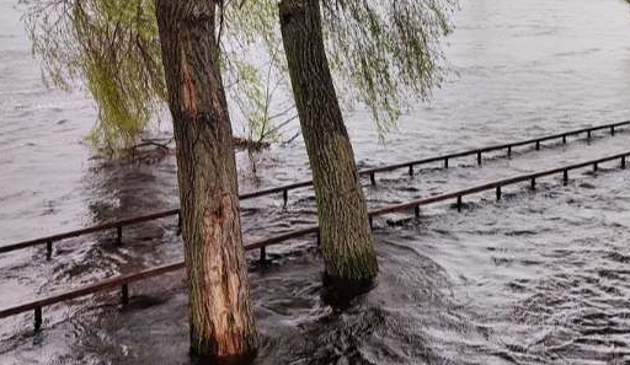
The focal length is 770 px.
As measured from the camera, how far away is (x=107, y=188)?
24800 mm

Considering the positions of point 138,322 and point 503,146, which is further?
point 503,146

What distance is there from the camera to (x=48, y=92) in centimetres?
5090

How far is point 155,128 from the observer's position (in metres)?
34.7

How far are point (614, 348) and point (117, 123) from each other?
1284cm

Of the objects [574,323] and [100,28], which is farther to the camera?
[100,28]

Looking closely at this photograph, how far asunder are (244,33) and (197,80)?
13592 millimetres

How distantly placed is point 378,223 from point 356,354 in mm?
6800

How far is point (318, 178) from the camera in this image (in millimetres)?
12756

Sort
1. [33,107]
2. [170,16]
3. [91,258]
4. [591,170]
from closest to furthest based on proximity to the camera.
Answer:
[170,16]
[91,258]
[591,170]
[33,107]

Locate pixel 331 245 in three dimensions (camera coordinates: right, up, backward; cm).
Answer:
(29, -108, -1328)

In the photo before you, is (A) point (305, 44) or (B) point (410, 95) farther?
(B) point (410, 95)

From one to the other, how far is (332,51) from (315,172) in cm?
261

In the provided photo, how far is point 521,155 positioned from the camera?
27412 mm

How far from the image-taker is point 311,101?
12.4 meters

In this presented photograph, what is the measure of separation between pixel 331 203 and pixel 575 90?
40487 mm

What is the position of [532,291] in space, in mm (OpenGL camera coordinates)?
(3880, -1958, -13615)

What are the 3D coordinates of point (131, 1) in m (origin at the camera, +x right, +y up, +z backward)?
(-3.73, 3.68, -15.93)

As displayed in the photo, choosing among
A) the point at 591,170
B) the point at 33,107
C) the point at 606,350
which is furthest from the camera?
the point at 33,107

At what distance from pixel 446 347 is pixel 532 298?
109 inches

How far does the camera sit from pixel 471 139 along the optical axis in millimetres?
33620

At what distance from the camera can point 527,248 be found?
16124 mm

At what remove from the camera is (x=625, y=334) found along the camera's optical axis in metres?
11.5
